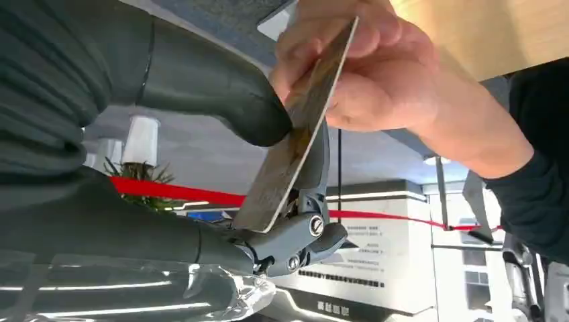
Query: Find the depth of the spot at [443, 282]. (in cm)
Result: It's 503.6 centimetres away.
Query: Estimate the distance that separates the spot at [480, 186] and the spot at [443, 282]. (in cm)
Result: I'd say 272.3 centimetres.
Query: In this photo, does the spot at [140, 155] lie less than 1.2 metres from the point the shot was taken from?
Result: No.
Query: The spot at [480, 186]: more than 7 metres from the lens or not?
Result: No.
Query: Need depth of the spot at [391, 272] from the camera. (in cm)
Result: Its depth is about 493.5 centimetres.
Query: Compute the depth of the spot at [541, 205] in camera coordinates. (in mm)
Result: 462 millimetres, roughly.
